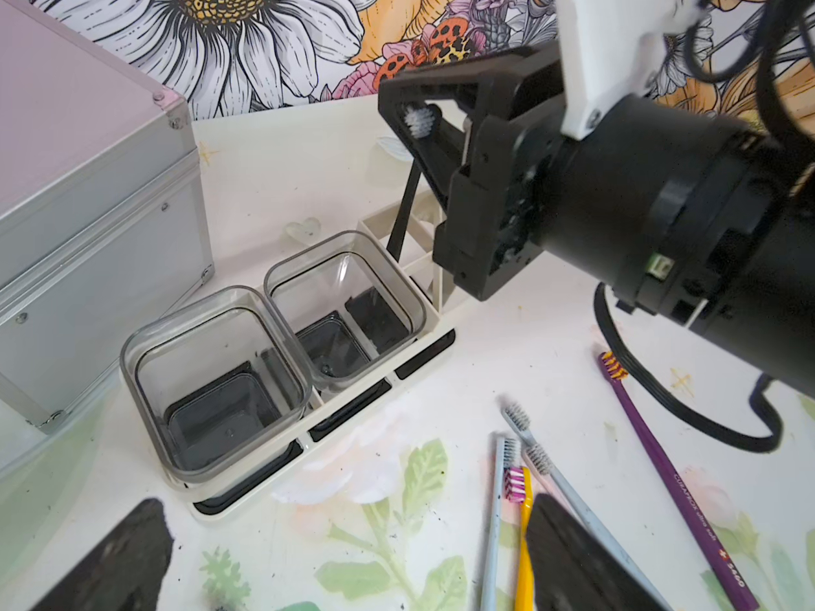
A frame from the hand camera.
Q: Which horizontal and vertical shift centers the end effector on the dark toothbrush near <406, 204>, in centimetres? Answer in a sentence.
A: To face the dark toothbrush near <406, 204> head-on, the hand should translate 3.4cm to the right and 0.3cm up.
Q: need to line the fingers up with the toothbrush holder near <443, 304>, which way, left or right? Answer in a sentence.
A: The lateral correction needed for the toothbrush holder near <443, 304> is to the right.
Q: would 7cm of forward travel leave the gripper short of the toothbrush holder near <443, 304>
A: yes
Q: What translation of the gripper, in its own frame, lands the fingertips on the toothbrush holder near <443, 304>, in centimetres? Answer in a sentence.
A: The hand-frame displacement from the fingertips to the toothbrush holder near <443, 304> is 5.3cm to the right, 3.8cm down and 15.5cm forward.
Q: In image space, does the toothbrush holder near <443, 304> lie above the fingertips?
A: Yes.
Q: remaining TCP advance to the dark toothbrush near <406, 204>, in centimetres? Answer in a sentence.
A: Projected onto the approach axis, the distance from the fingertips to the dark toothbrush near <406, 204> comes to 20.1cm.
